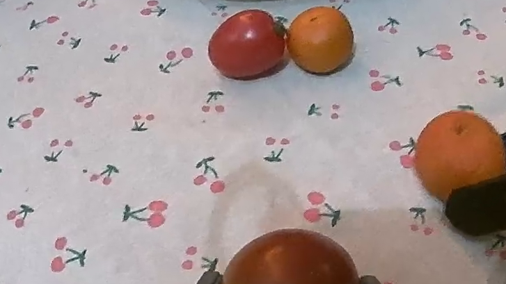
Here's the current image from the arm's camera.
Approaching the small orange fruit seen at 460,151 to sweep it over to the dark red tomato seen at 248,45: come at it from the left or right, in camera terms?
right

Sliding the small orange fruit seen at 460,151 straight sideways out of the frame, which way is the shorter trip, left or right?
right

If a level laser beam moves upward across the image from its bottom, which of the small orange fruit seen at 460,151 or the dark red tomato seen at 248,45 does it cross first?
the small orange fruit

